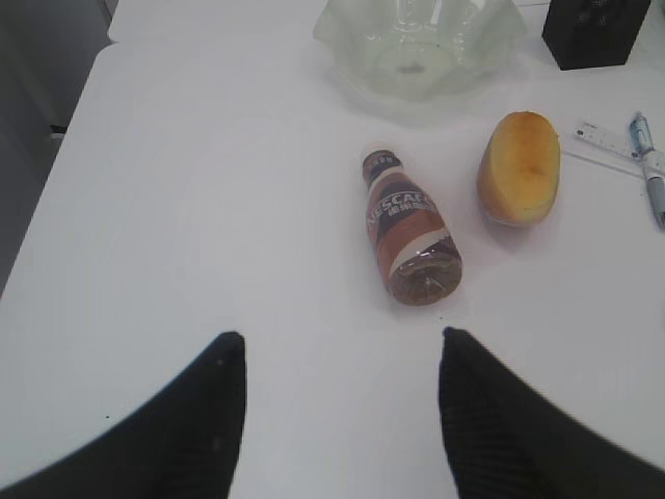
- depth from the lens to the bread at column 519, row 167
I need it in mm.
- 395mm
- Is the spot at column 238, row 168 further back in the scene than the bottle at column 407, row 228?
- yep
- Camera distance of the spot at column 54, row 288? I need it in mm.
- 428mm
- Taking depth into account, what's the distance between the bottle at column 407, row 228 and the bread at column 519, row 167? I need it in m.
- 0.104m
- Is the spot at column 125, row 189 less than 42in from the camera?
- yep
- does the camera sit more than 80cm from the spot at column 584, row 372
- nope
